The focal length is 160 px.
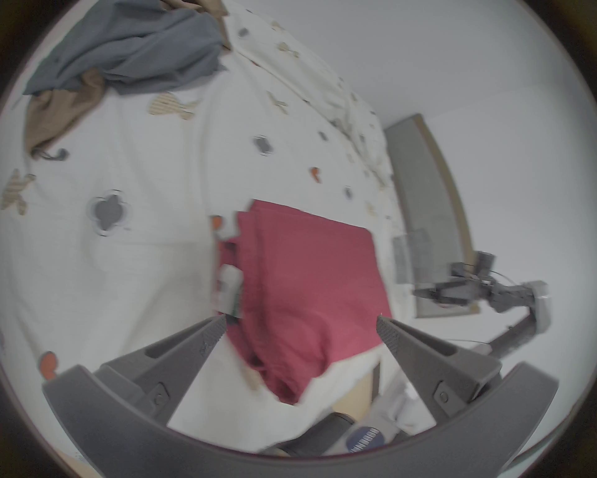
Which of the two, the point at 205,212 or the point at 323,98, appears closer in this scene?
the point at 205,212

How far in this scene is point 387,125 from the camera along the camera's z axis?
1.065 meters

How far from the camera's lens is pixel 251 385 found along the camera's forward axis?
16.1cm

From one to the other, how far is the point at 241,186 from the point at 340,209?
25.8 cm

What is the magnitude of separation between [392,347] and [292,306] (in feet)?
0.380

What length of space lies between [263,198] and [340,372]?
37.2 centimetres

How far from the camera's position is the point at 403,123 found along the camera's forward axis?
985mm

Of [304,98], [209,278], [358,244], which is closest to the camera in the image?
[209,278]

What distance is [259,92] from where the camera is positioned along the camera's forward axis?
0.284 meters

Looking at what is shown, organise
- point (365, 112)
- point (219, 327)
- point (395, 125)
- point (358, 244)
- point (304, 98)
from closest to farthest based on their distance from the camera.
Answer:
point (219, 327) → point (358, 244) → point (304, 98) → point (365, 112) → point (395, 125)

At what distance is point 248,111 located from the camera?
25.4 cm

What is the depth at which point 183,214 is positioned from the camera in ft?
0.515

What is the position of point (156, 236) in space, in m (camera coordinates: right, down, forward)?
(-0.146, -0.003, 0.134)

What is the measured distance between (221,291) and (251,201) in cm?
13.3

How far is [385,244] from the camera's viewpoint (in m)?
0.585

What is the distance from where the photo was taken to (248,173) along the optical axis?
0.232 metres

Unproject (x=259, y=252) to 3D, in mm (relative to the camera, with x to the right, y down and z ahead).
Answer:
(-43, 13, 173)

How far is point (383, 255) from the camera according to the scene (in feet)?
1.793

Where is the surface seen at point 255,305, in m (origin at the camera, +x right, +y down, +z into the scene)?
(-0.044, 0.067, 0.156)

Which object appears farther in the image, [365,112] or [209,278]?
[365,112]

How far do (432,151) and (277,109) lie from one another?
1153 millimetres

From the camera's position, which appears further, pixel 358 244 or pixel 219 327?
pixel 358 244

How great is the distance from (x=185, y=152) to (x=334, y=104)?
0.543m
